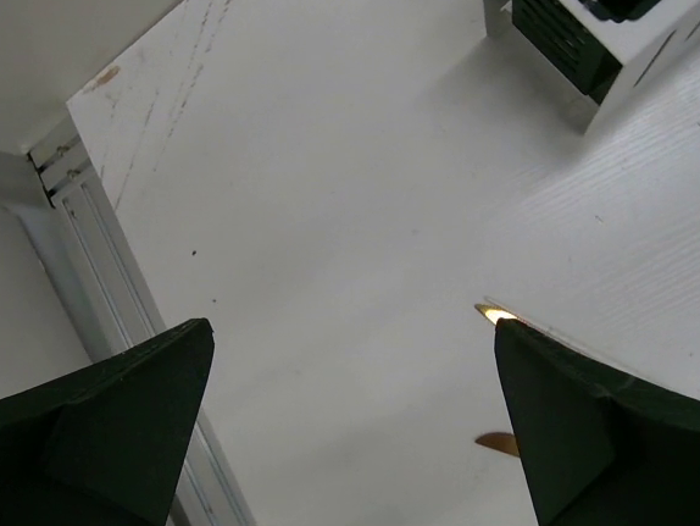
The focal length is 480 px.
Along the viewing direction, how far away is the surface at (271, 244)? Roughly 16.5 inches.
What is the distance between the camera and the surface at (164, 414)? The depth is 4.6 inches.
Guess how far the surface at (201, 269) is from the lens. Roughly 17.4 inches from the viewpoint.
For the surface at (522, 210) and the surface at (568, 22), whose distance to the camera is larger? The surface at (522, 210) sits farther back.
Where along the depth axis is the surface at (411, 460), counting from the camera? It's roughly 14.7 inches from the lens.
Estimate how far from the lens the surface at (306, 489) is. The surface at (306, 489) sits about 15.9 inches away.
